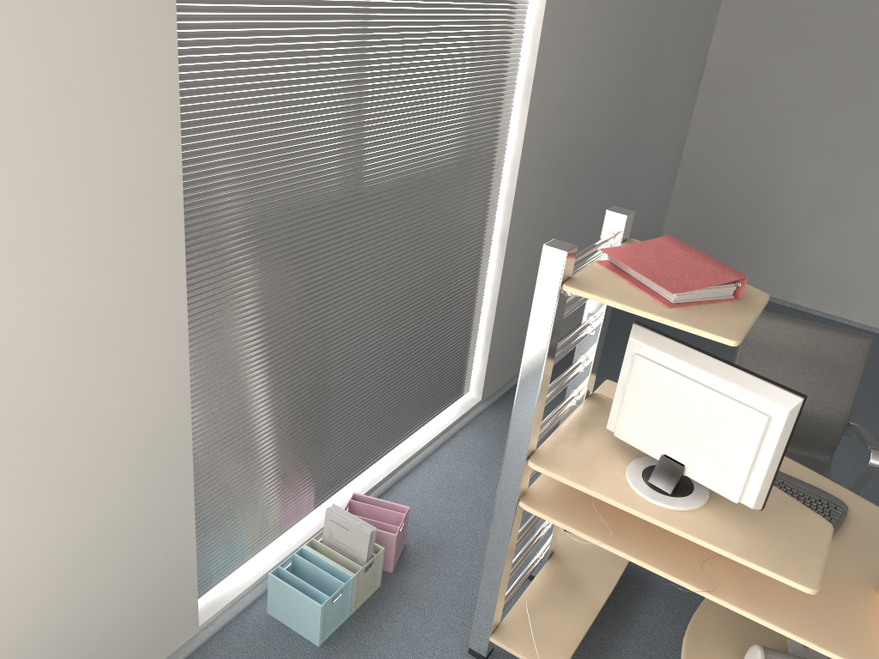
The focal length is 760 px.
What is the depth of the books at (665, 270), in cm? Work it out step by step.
Endpoints: (601, 248), (746, 279)
Physical size ~ 41.9 cm
Size in the image = sqrt((746 - 601)**2 + (279 - 248)**2) = 148 px
Distance from the camera = focal length * physical size / size in the image = 760 * 41.9 / 148 = 215.2 cm
